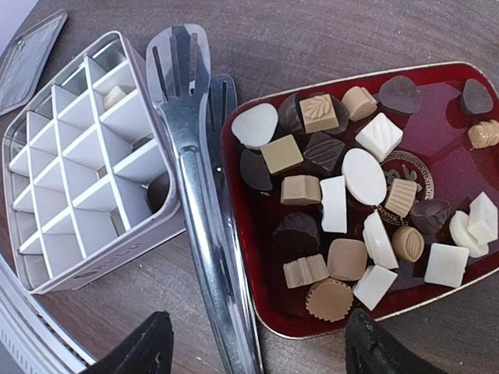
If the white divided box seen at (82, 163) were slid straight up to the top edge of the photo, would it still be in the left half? yes
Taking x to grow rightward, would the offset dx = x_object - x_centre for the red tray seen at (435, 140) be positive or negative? positive
